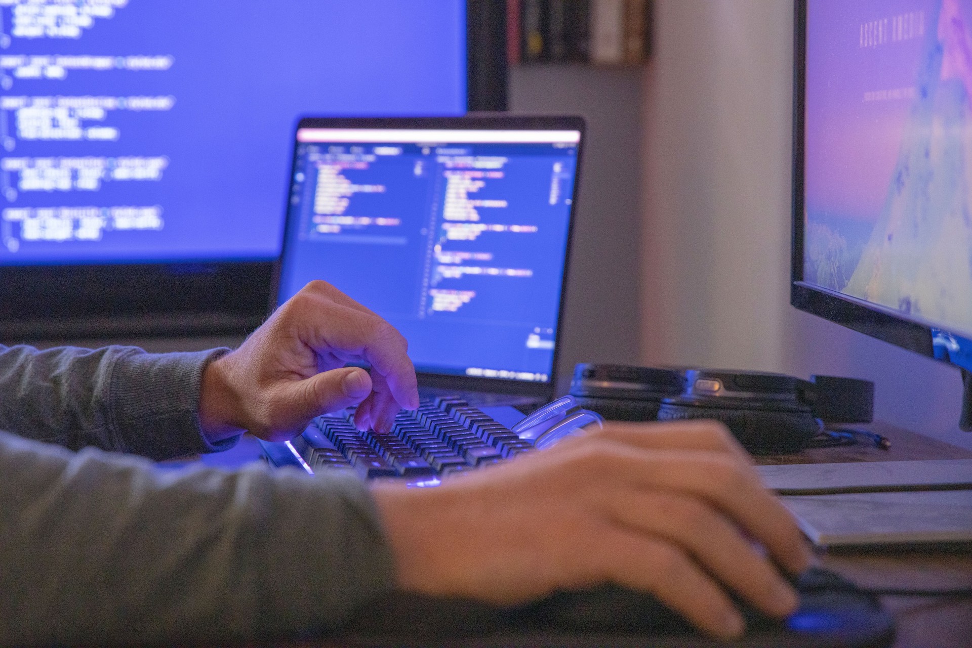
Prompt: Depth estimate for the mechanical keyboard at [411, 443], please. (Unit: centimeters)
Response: 76.1 centimeters.

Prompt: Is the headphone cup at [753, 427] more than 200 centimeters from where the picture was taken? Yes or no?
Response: No.

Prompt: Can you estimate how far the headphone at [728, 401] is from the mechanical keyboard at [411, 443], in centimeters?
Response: 19.6 centimeters.

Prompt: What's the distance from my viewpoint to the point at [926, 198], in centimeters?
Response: 68.0 centimeters.

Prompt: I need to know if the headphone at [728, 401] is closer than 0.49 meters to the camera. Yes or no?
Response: No.

